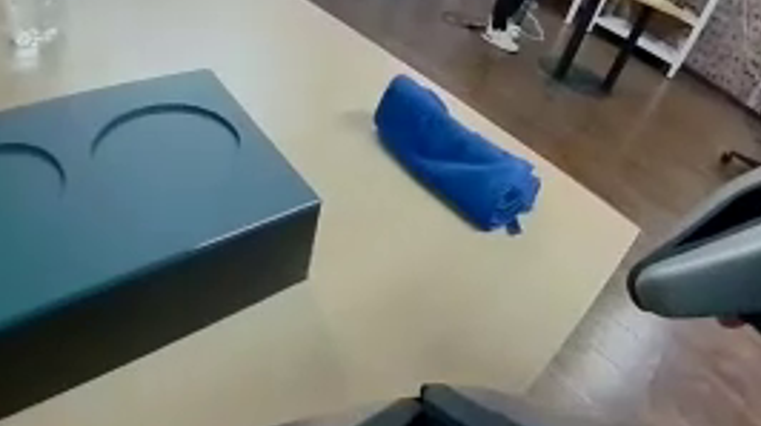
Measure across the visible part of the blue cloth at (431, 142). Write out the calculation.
Real size: about 15.4 cm
Edge pixels: (379, 103), (524, 210)
Apparent size = sqrt((524 - 379)^2 + (210 - 103)^2) = 180 px
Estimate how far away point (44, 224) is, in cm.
15.6
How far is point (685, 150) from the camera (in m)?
2.591
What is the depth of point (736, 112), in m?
3.685
